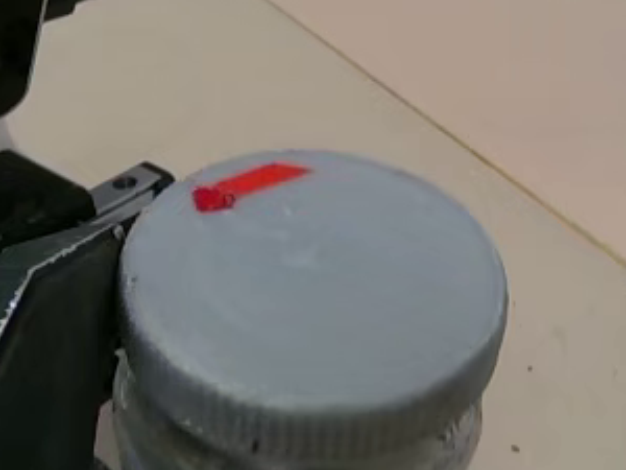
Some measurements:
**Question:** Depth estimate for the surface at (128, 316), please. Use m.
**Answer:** 0.091 m.

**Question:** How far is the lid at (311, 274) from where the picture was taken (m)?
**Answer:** 0.094 m.

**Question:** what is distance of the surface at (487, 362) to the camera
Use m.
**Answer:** 0.092 m.

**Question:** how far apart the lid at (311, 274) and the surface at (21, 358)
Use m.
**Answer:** 0.034 m.

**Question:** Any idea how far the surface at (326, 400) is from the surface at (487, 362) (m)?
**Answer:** 0.021 m.

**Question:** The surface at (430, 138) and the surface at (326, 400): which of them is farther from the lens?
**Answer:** The surface at (430, 138).

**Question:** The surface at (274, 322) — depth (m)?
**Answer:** 0.088 m.

